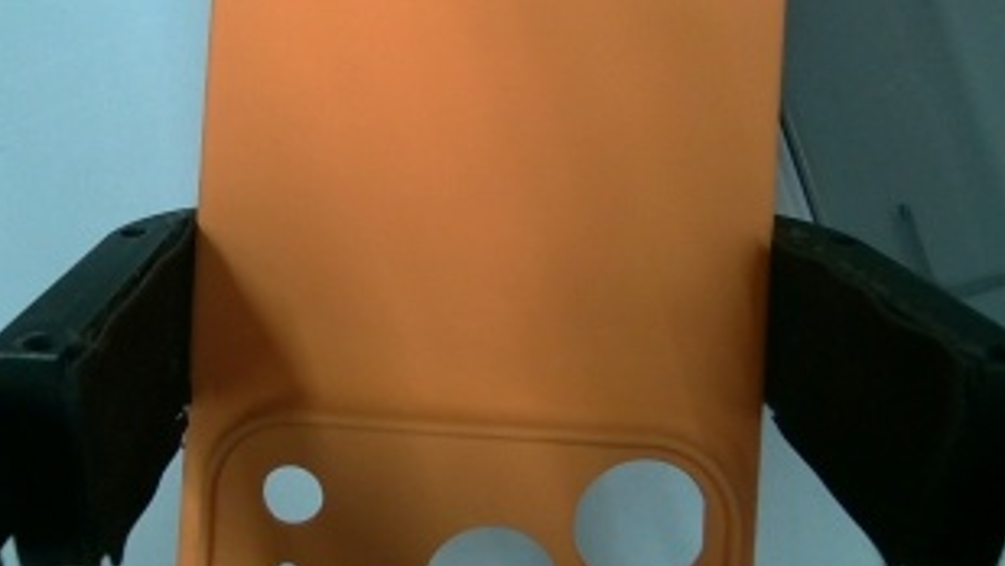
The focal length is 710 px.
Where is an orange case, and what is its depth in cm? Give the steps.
Pixel: (486, 216)
Edges: (201, 178), (770, 211)
Apparent size = √((770 - 201)² + (211 - 178)²) = 570 px
Actual size ≈ 6.4 cm
Distance = focal length × actual size / apparent size = 710 × 6.4 / 570 = 8.0 cm
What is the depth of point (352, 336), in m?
0.08
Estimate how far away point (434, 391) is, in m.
0.08
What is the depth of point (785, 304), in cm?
7.9
